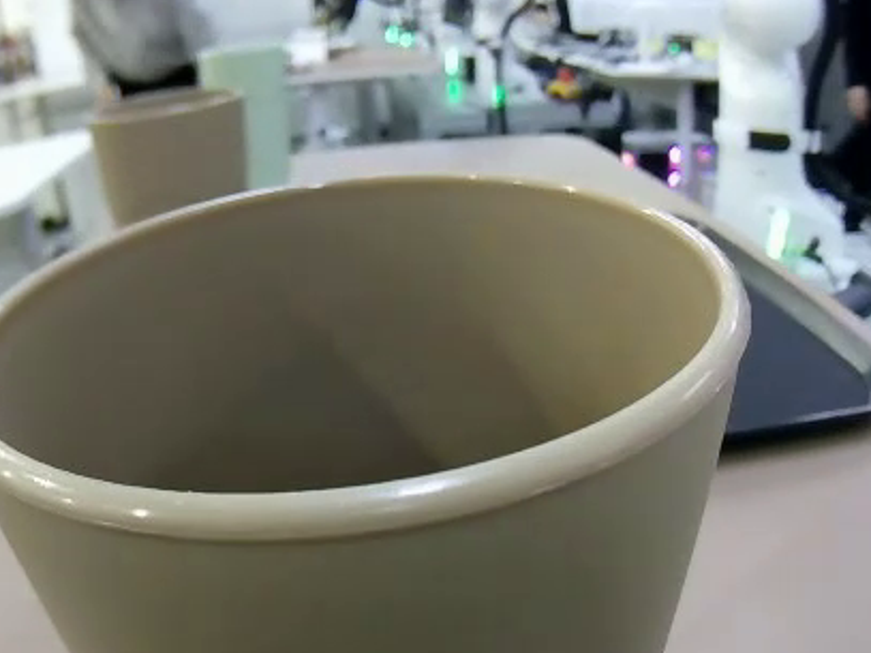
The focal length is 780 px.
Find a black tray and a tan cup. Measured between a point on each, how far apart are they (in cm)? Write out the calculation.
Black tray: pixel (812, 377), depth: about 38.4 cm
Tan cup: pixel (170, 146), depth: about 36.6 cm
Difference in the image plane: about 37.0 cm
Depth difference = 38.4 - 36.6 = 1.8 cm
Distance = sqrt(difference in the image plane^2 + depth difference^2) = sqrt(37.0^2 + 1.8^2) = 37.0 cm
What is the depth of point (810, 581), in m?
0.262
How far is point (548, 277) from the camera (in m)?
0.113
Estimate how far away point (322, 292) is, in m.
0.125
